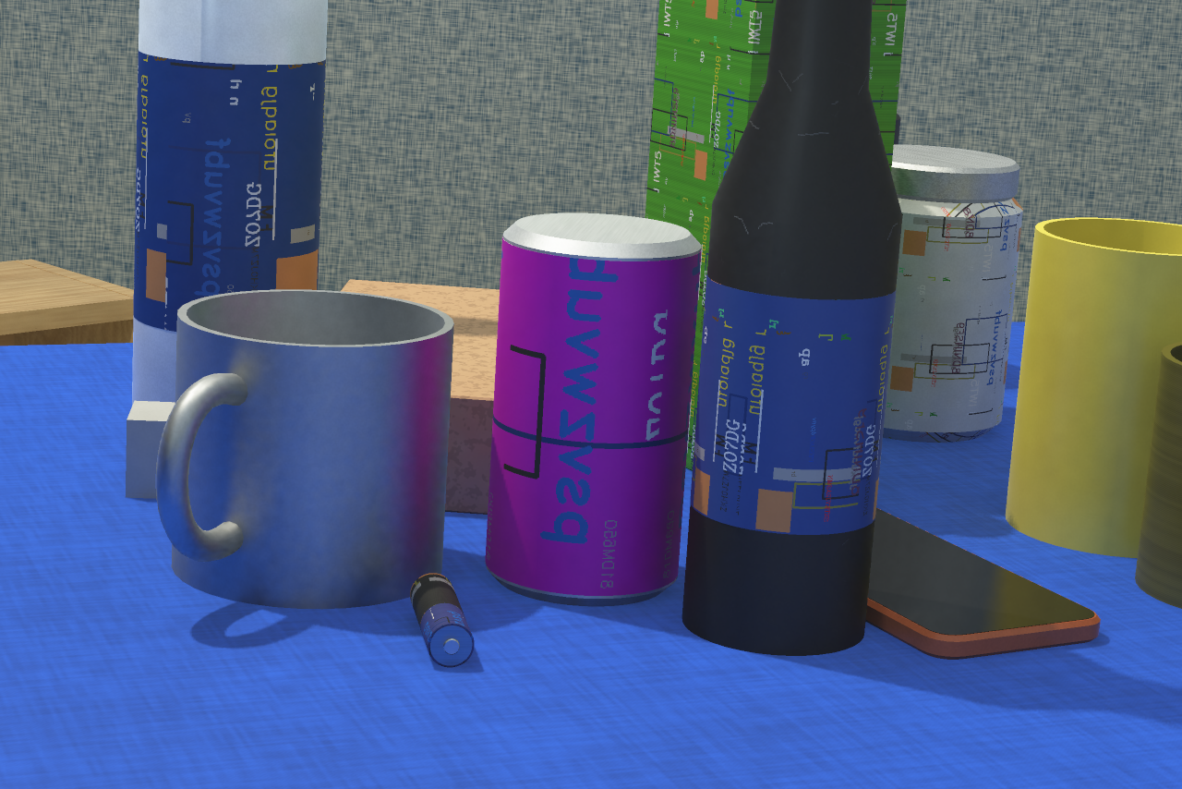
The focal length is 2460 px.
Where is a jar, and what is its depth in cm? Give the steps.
Location: (952, 292)
Opposite edges: (949, 442), (958, 149)
Apparent size = sqrt((958 - 949)**2 + (442 - 149)**2) = 293 px
Actual size ~ 12.8 cm
Distance from the camera = focal length * actual size / apparent size = 2460 * 12.8 / 293 = 107.5 cm
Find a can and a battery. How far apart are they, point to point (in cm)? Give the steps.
Can: at (591, 406), depth ~ 79.6 cm
Battery: at (441, 620), depth ~ 75.0 cm
Offset across the image ~ 7.9 cm
Depth offset = 79.6 - 75.0 = 4.6 cm
Distance = sqrt(offset across the image**2 + depth offset**2) = sqrt(7.9**2 + 4.6**2) = 9.1 cm
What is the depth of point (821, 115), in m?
0.752
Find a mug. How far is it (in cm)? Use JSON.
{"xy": [307, 447], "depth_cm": 78.3}
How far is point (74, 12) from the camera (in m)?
3.816
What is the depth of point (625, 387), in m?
0.796
